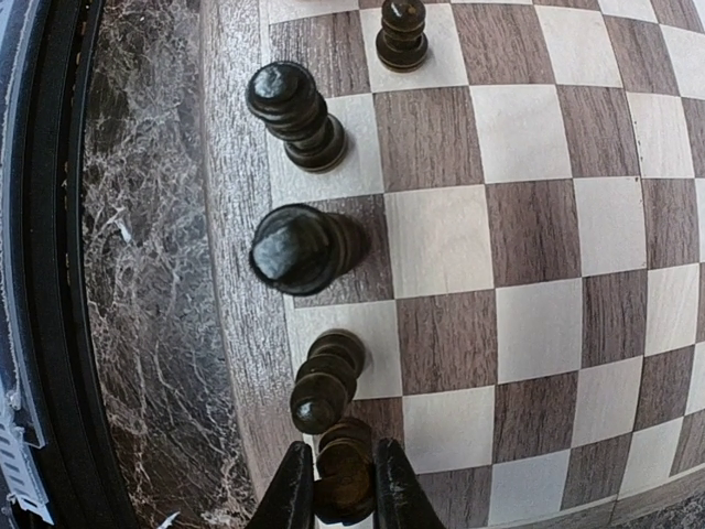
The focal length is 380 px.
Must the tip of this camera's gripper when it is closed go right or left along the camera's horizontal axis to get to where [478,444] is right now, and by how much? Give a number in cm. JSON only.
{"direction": "right", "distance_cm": 4.4}

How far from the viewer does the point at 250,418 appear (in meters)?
0.12

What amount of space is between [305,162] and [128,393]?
133mm

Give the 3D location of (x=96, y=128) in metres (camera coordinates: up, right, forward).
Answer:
(0.062, -0.112, 0.139)

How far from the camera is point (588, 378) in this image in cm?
10.3

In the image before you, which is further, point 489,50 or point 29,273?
point 29,273

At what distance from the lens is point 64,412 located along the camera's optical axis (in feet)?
0.50

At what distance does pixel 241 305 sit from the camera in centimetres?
11.3

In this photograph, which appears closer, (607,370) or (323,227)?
(323,227)

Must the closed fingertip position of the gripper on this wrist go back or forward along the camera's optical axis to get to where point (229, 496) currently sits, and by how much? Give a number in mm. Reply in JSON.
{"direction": "forward", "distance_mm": 54}

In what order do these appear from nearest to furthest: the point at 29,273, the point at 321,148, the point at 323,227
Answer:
the point at 323,227 < the point at 321,148 < the point at 29,273

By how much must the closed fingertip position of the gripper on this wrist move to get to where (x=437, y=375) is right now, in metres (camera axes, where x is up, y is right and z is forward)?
(0.019, 0.028, 0.015)

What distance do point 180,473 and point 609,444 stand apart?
0.18m

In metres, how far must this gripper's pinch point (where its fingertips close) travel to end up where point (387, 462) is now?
0.03

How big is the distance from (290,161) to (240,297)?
0.04m

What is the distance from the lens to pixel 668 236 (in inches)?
3.77

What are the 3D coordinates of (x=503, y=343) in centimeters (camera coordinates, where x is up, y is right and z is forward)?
(-2.3, 4.9, 10.6)

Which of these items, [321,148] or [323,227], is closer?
[323,227]

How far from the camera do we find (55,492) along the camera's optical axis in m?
0.16

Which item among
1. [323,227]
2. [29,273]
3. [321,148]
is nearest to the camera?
[323,227]

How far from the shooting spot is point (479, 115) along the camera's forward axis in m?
0.10

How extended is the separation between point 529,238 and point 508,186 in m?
0.02

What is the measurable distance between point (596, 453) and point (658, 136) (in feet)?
0.38

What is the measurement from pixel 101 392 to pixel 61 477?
0.09m

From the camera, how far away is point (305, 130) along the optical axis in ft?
0.25

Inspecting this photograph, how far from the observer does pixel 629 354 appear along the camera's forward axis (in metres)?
0.10

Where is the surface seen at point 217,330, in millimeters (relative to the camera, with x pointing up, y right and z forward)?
(-25, -49, 140)
